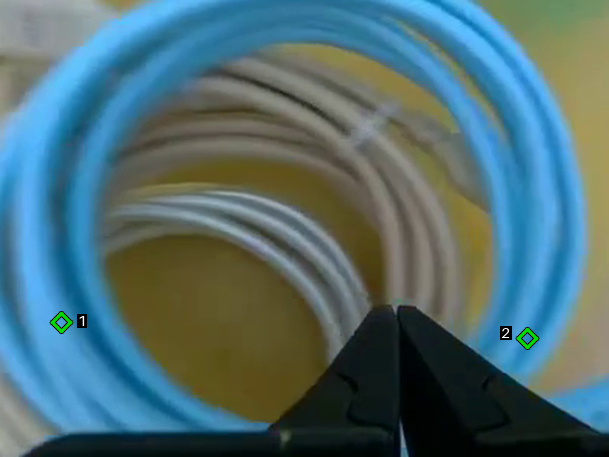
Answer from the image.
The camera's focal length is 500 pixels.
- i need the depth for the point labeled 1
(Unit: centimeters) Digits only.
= 12.1
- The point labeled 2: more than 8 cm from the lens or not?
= Yes
